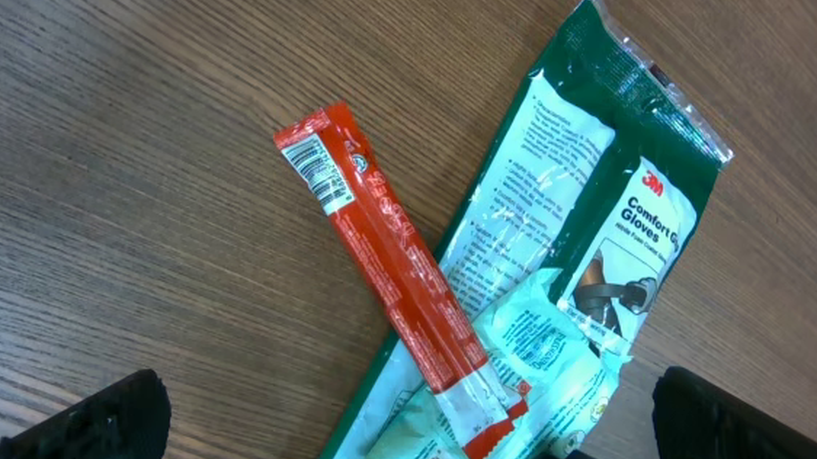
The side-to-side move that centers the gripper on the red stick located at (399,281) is 0.6 cm left.
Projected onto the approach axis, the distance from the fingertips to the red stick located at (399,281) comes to 9.2 cm.
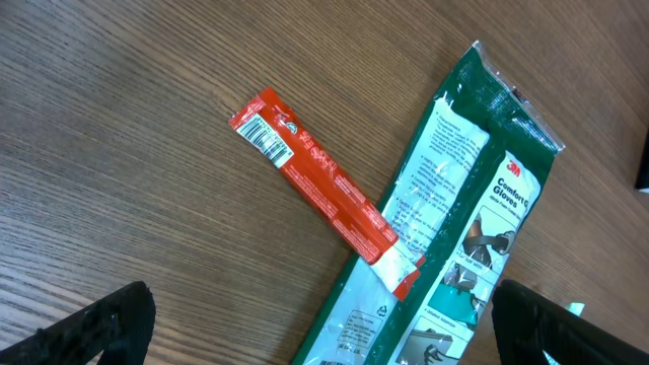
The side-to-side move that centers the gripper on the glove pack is 9.6 cm right.
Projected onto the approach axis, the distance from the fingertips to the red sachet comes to 10.8 cm.
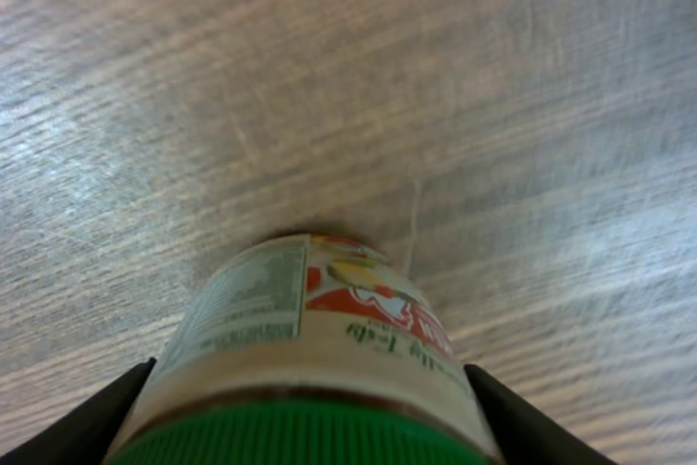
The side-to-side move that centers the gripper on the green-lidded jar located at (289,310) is 0.3 cm left.
